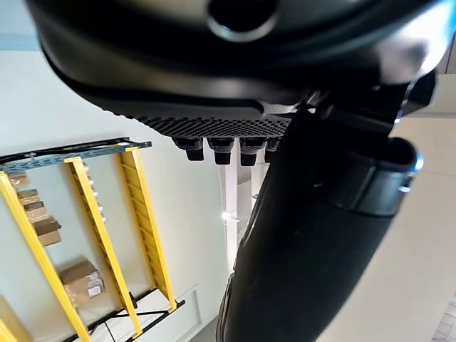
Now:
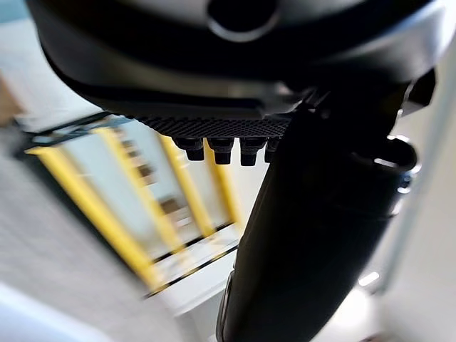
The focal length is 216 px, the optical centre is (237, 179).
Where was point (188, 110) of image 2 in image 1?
on the gripper
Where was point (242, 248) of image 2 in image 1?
on the gripper
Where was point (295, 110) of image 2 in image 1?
on the gripper
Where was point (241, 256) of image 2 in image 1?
on the gripper
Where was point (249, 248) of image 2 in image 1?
on the gripper
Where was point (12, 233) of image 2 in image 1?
out of view
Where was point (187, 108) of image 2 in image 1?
on the gripper
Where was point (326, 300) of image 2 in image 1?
on the gripper
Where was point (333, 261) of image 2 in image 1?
on the gripper
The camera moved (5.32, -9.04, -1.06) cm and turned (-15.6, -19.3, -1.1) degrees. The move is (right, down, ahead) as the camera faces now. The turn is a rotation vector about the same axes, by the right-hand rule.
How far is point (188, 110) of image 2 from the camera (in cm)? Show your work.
Match in image 1: it moves with the camera, so can't triangulate
Depth by eye ≈ 6.8 cm
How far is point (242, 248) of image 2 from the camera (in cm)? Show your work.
Match in image 1: it moves with the camera, so can't triangulate
Depth by eye ≈ 8.6 cm
